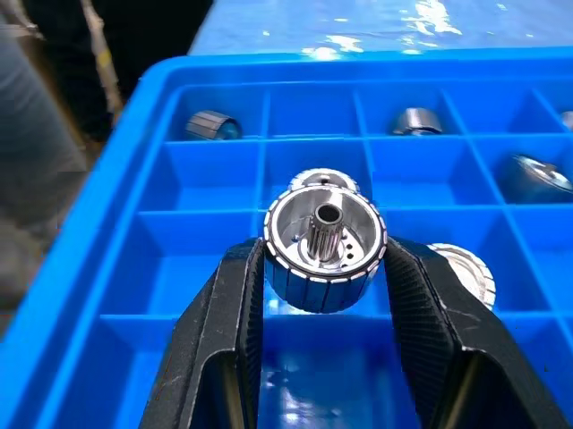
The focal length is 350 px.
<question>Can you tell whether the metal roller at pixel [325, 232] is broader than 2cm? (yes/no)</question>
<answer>yes</answer>
